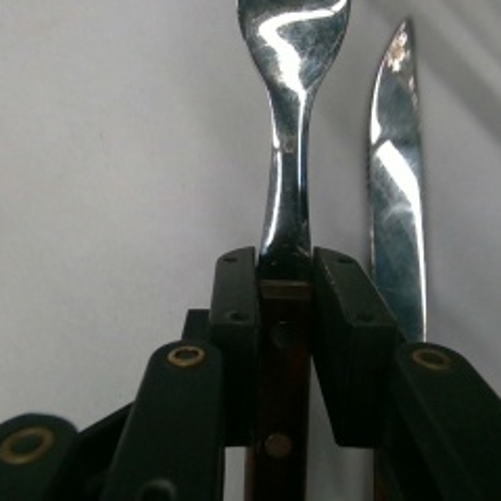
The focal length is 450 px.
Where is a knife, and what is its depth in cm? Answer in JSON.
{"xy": [395, 199], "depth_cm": 12.2}
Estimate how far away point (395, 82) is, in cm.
12.4
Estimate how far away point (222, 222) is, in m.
0.126
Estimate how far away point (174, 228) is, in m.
0.127
